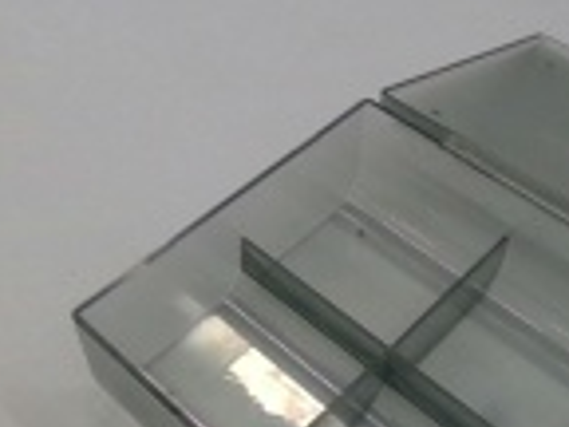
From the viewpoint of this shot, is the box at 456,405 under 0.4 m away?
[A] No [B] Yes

B

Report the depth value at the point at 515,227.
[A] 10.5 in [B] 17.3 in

A

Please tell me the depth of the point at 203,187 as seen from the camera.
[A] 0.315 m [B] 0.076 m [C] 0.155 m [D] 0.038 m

A

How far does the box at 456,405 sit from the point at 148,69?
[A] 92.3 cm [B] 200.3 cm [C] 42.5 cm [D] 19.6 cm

D

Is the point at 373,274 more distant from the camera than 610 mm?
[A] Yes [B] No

B

